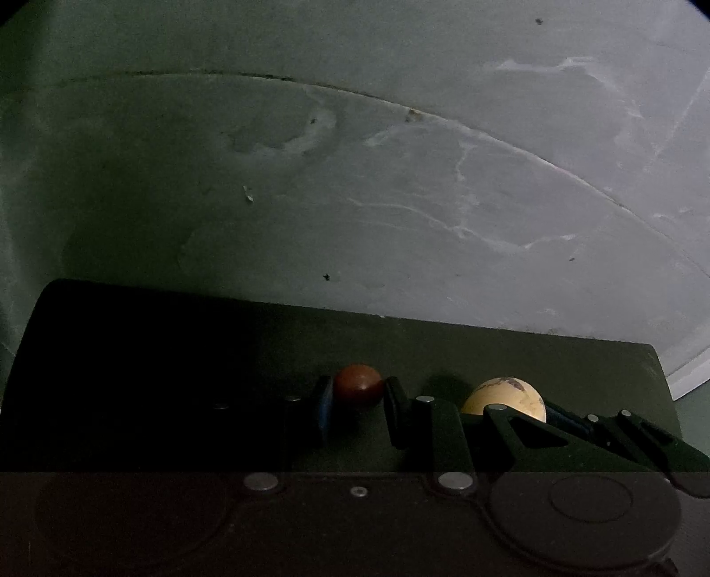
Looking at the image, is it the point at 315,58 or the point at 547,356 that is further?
the point at 547,356

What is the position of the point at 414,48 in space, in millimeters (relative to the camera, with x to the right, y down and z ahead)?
(28, -120, 120)

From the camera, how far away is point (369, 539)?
0.141ft

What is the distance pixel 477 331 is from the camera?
26.5 centimetres

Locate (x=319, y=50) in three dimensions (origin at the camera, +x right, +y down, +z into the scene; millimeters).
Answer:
(-16, -116, 120)

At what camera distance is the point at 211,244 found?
0.615 feet

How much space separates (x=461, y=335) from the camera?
0.26 meters

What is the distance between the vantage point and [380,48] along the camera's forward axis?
0.395 feet

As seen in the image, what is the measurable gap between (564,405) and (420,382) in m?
0.15

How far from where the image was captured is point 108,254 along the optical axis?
17.6 cm

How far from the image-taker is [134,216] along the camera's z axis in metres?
0.16

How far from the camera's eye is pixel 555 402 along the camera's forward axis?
0.797 feet

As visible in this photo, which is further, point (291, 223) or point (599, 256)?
point (599, 256)

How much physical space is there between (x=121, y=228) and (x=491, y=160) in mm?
232

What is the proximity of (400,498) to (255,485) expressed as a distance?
28 millimetres

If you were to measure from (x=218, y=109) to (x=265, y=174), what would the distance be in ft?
0.15

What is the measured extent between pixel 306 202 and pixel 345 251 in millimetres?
44

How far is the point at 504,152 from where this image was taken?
16.9 centimetres

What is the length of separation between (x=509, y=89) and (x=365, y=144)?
0.09m

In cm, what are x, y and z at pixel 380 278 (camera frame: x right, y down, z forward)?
(1.8, -1.7, 23.0)

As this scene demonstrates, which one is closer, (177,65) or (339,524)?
(339,524)

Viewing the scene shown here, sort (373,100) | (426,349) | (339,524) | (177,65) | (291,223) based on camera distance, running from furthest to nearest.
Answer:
(426,349) > (291,223) > (373,100) > (177,65) > (339,524)

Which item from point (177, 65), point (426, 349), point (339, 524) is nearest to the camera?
point (339, 524)
